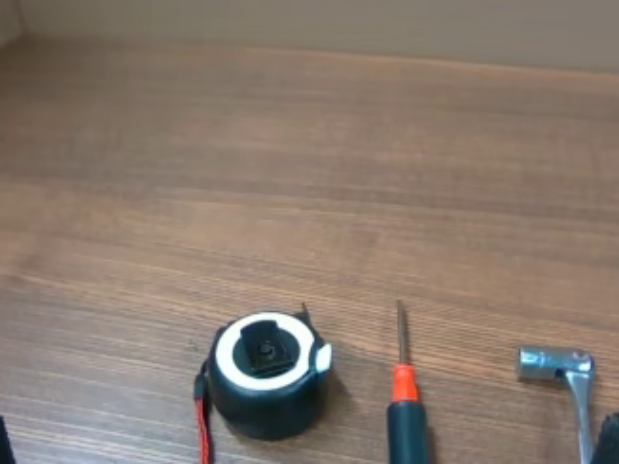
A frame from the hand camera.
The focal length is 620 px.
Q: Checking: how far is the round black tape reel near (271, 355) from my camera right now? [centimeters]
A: 27.2 cm
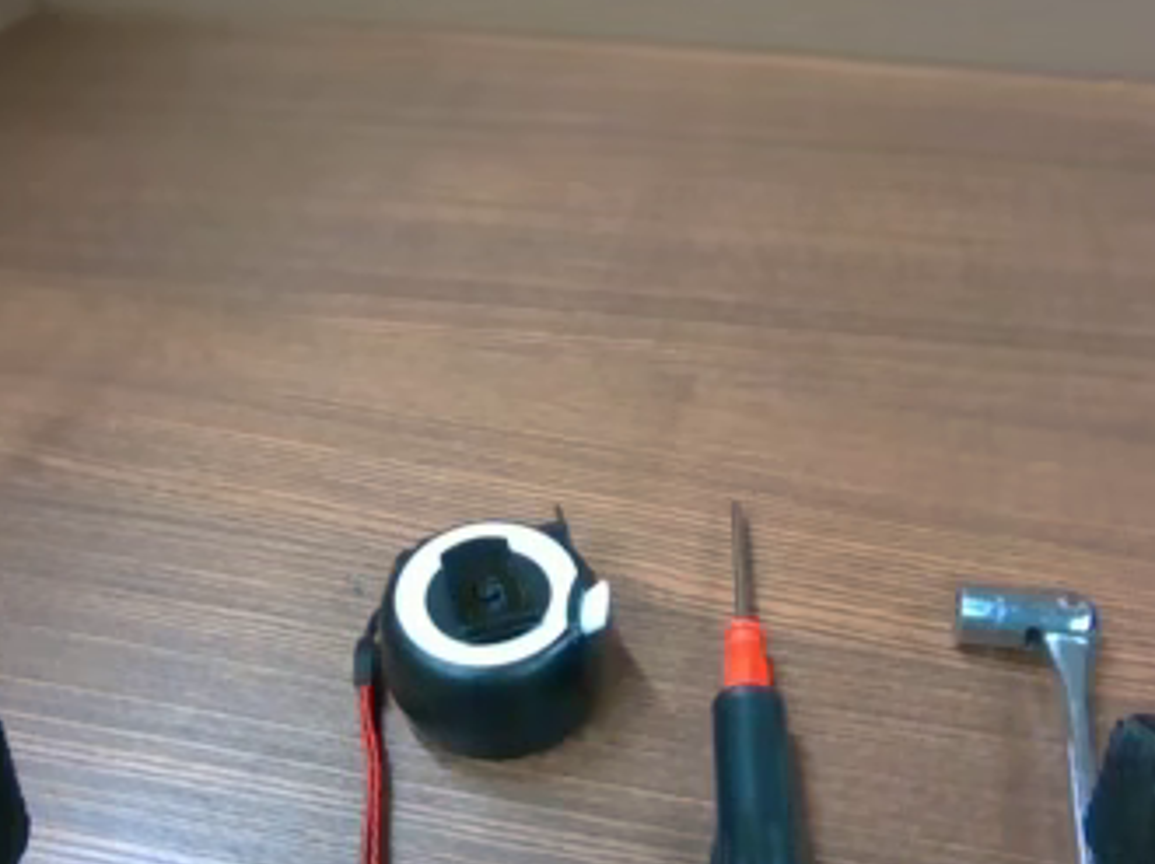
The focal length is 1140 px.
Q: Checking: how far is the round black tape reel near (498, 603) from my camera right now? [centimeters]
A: 27.0 cm
